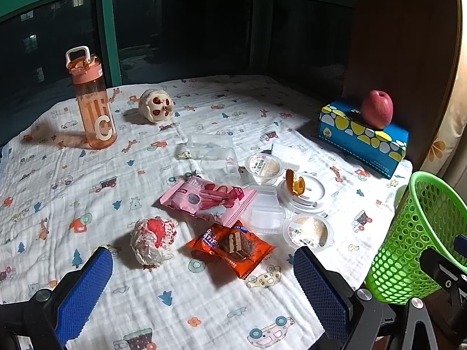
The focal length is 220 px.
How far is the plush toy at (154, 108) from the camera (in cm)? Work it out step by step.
Actual size ≈ 8.3 cm
Edge pixels: (147, 119), (165, 91)
Size in the image = √((165 − 147)² + (119 − 91)²) = 33 px
Depth = focal length × actual size ÷ size in the image = 220 × 8.3 ÷ 33 = 55.3 cm
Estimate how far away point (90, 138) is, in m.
0.459
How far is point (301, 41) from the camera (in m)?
0.675
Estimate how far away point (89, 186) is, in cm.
38.6
